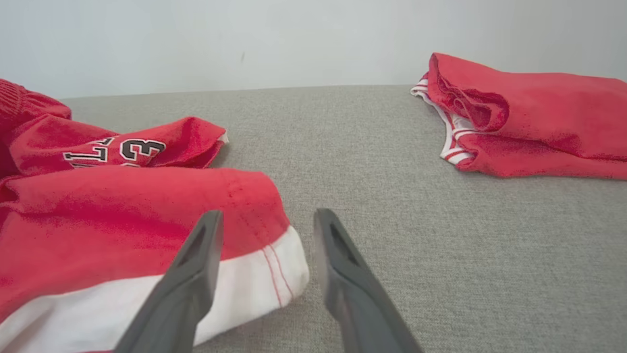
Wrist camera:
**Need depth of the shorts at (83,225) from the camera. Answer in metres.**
0.17 metres from the camera.

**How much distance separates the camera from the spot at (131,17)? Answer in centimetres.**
About 54 centimetres.

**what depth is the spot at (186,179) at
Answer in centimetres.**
Maybe 17 centimetres.

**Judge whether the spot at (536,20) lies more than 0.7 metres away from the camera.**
no

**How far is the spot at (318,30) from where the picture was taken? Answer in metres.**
Depth: 0.55 metres.

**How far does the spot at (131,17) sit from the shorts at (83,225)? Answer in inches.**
~20 inches

